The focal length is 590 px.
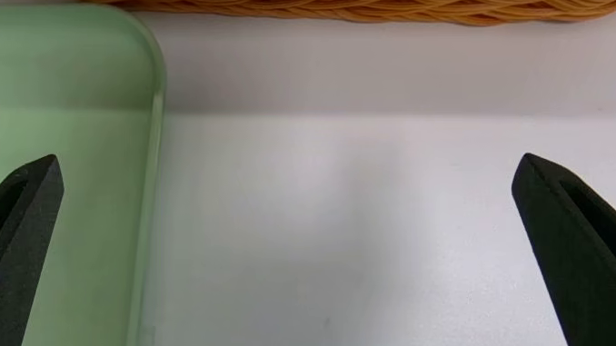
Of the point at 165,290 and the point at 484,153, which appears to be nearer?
the point at 165,290

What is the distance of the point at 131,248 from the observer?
217 millimetres

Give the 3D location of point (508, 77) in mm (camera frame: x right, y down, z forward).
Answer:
(78, -37, 246)

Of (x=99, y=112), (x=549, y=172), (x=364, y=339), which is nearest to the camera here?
(x=549, y=172)

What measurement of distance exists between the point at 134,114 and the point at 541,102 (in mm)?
161

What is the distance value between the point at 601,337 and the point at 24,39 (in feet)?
0.76

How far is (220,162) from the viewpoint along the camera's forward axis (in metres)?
0.23

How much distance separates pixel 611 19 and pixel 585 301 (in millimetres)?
195

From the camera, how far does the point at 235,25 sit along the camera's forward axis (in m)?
0.25

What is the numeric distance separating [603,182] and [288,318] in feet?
0.42

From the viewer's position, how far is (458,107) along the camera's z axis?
24.2 centimetres

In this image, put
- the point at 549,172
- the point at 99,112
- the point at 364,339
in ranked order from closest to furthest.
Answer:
the point at 549,172, the point at 364,339, the point at 99,112

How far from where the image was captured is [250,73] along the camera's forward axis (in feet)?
0.80

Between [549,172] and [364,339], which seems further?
[364,339]

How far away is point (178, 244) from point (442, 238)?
99mm

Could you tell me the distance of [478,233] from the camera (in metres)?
0.23

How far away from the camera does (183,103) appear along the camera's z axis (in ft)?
0.79

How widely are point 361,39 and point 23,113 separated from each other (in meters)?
0.14

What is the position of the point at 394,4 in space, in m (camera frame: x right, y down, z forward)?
(0.032, -0.064, 0.233)

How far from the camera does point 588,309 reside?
0.315 ft

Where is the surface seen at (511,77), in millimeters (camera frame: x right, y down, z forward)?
(79, -37, 246)

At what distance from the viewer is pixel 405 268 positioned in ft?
0.72
